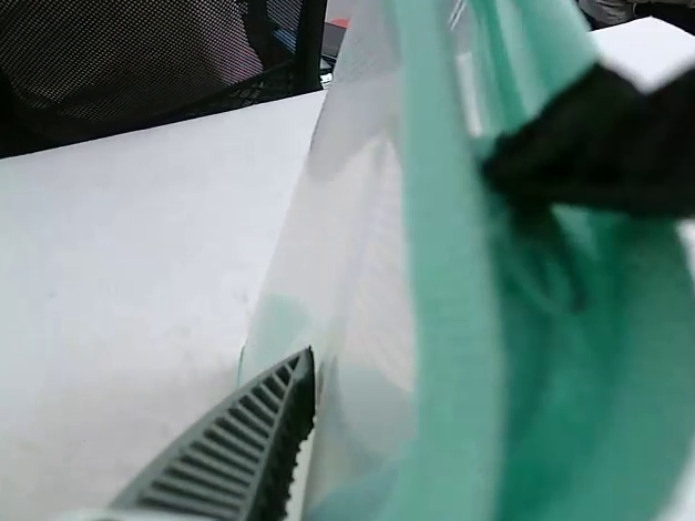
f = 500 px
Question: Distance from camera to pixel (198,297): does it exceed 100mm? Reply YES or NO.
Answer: YES

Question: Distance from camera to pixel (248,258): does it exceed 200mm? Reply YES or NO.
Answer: YES

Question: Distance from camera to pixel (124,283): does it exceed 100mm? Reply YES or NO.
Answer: YES

